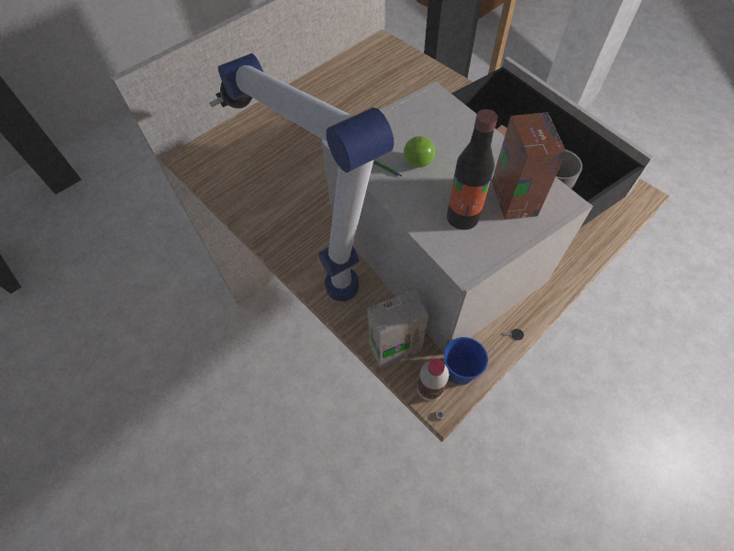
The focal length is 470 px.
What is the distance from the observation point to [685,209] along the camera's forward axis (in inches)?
92.33

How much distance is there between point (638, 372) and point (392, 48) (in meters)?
1.59

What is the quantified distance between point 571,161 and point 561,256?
211mm

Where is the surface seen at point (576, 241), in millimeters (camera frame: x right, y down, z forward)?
(524, -86, 1173)

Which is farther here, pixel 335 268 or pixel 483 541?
pixel 483 541

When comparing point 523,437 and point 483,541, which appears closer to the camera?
point 483,541

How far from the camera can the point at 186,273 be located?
222.2 centimetres

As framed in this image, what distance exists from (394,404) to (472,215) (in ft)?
4.02

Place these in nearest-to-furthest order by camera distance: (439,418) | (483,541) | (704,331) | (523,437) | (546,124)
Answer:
(546,124), (439,418), (483,541), (523,437), (704,331)

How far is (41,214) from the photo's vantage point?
2430 mm

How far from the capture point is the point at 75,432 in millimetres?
1848

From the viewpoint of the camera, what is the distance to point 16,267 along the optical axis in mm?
2261

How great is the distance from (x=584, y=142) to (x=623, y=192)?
14.1cm

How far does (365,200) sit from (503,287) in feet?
1.05

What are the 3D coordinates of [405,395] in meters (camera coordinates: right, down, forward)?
(0.080, 0.250, 0.981)

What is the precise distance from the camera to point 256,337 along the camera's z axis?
6.697ft

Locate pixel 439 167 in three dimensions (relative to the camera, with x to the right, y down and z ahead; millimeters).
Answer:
(146, -215, 936)

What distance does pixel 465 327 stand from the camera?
0.95 m

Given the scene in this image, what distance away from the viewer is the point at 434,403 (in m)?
0.97

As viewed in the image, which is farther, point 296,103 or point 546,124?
point 546,124

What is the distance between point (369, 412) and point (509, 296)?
3.436ft

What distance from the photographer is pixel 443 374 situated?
88.9 centimetres

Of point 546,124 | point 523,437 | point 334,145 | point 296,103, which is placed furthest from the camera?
point 523,437
